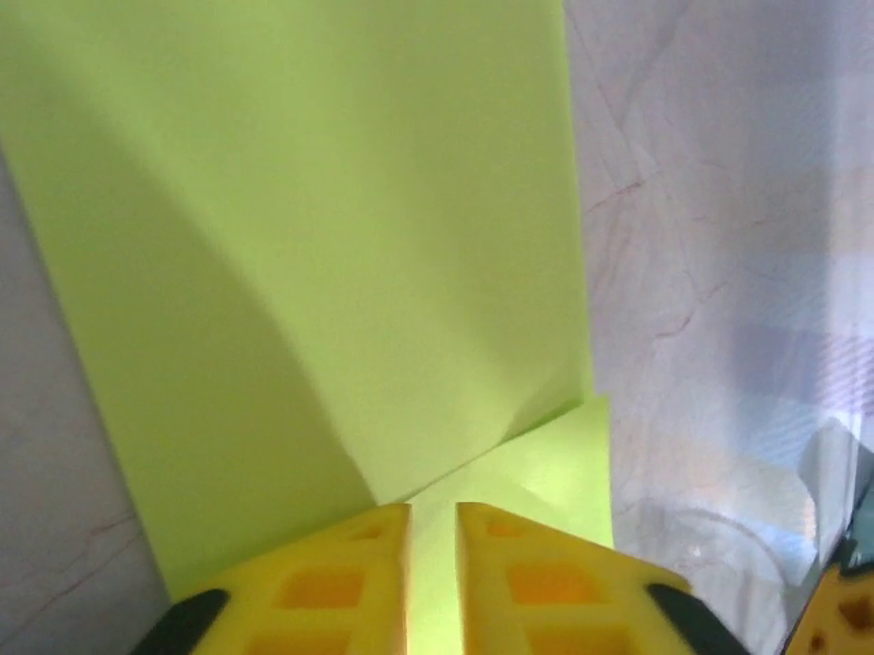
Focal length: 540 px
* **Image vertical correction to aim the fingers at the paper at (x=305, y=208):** Up.
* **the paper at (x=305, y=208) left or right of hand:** Left.
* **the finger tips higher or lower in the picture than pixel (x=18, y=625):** Higher.
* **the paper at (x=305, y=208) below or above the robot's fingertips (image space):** Above.
